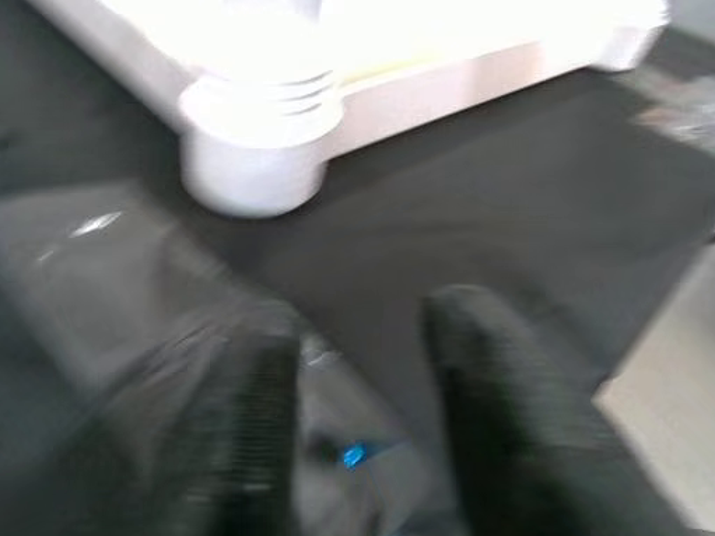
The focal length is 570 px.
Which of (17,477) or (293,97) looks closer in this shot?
(17,477)

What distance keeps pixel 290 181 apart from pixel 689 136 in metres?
0.319

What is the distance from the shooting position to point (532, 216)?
28.4cm

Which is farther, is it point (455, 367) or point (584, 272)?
point (584, 272)

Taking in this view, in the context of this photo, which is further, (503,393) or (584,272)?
(584,272)

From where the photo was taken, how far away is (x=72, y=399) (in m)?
0.152

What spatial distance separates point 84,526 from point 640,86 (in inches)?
18.78

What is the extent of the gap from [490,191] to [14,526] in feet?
0.785

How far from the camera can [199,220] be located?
0.717 feet

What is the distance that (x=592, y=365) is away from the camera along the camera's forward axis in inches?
8.45

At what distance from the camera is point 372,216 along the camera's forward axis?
251 mm

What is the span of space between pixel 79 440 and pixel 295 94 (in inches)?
5.16

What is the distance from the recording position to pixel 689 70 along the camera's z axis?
0.506 metres

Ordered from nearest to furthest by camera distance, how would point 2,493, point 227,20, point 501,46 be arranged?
point 2,493 < point 227,20 < point 501,46

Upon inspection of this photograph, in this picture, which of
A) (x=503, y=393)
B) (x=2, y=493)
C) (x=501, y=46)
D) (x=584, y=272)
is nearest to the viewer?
(x=503, y=393)

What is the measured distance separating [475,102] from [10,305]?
0.929 ft

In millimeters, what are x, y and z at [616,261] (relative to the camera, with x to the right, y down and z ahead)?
(120, -3, 272)

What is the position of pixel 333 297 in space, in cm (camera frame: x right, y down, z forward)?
(-0.9, 1.1, 20.8)

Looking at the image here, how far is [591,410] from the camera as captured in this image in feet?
0.218

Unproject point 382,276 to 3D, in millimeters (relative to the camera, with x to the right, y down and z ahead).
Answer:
(10, 3, 224)

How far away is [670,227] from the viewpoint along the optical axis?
30.7 centimetres

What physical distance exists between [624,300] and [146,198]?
203 mm

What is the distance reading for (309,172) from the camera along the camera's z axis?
23.1cm
